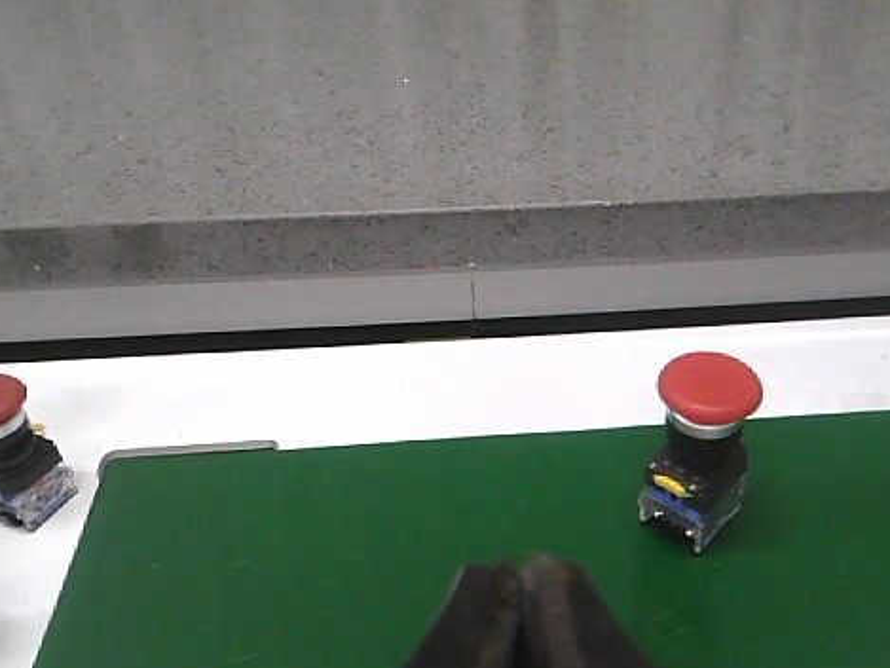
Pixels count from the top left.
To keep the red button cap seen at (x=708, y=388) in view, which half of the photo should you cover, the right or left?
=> left
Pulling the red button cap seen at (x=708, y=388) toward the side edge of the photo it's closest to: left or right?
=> right
